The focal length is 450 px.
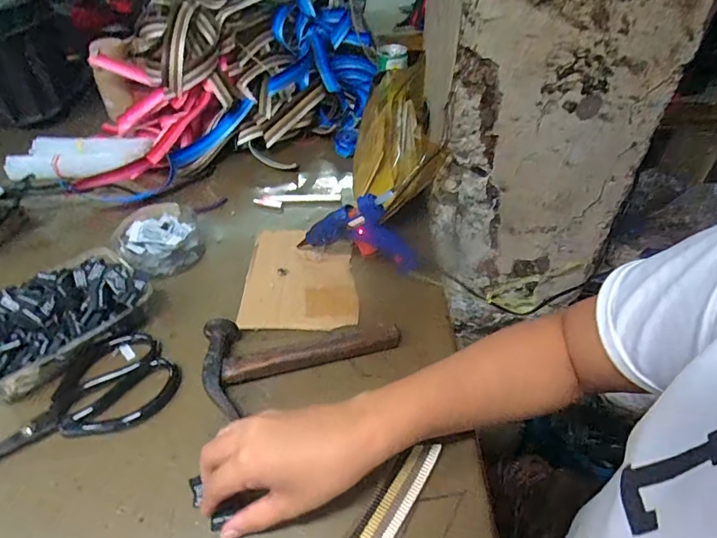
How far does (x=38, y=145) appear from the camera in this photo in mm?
728

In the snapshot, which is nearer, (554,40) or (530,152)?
(554,40)

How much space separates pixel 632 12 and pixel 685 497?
14.88 inches

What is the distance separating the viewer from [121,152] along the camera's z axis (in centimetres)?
70.4

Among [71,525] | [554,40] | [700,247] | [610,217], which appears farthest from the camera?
[610,217]

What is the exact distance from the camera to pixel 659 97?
42.9 centimetres

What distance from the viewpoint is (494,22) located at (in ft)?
1.27

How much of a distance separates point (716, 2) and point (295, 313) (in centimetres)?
46.8

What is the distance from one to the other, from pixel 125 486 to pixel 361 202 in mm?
334

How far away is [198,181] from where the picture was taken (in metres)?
0.71

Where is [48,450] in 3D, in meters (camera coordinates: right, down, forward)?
(-0.253, 0.148, 0.367)

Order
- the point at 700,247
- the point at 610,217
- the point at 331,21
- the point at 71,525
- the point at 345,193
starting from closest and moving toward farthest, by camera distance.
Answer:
1. the point at 700,247
2. the point at 71,525
3. the point at 610,217
4. the point at 345,193
5. the point at 331,21

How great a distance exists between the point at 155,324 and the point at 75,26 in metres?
0.80

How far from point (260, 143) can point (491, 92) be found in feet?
1.37

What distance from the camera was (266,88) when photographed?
746 mm

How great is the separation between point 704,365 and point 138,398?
41.7cm

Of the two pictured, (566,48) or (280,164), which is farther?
(280,164)

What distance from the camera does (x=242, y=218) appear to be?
0.62 metres

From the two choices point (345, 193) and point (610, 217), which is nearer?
point (610, 217)

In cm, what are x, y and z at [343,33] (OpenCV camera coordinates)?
(-3.0, -45.2, 86.4)

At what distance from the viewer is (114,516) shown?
0.33m

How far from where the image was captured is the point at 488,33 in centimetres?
39.3

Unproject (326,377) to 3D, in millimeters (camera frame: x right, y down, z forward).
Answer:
(-31, 104, 428)
